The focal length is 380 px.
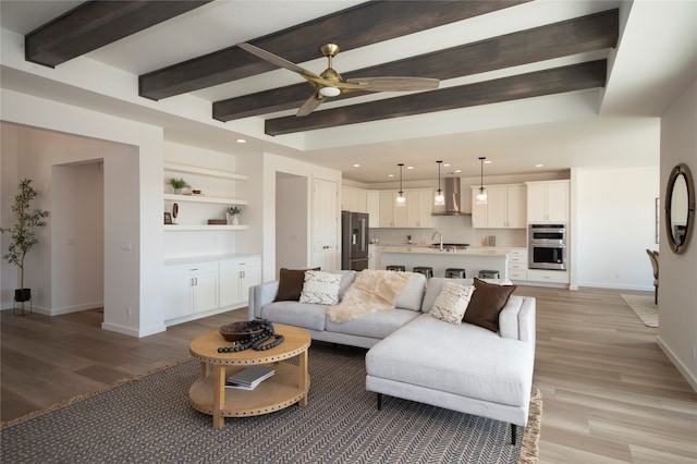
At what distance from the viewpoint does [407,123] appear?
206 inches

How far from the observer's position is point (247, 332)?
110 inches

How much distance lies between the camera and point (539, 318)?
5516mm

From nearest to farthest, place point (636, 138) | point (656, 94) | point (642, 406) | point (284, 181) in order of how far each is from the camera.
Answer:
point (642, 406) → point (656, 94) → point (636, 138) → point (284, 181)

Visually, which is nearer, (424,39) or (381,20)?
(381,20)

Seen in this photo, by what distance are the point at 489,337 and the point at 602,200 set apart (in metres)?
6.93

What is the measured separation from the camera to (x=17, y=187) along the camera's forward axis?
602cm

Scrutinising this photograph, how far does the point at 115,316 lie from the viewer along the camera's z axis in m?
4.86

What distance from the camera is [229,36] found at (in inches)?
123

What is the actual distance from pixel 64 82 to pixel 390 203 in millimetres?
7839

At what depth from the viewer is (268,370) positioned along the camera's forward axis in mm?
3016

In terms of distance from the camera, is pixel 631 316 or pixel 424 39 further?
pixel 631 316

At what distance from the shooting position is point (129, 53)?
3436 mm

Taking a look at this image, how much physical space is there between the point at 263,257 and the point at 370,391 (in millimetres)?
3828

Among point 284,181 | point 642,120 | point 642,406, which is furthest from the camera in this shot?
point 284,181

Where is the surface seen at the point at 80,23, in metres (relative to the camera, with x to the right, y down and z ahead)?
(-1.93, -1.50, 2.74)

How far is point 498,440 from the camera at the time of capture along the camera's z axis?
2.41 meters

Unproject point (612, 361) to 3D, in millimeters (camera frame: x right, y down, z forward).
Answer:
(2641, 1291, 3807)

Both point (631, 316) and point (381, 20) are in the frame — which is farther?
point (631, 316)

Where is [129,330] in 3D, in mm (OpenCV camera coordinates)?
(-2716, 1220, 4711)

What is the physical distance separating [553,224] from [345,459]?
756cm

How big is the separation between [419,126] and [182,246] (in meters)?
3.94

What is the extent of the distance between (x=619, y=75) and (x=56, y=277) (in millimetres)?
7394
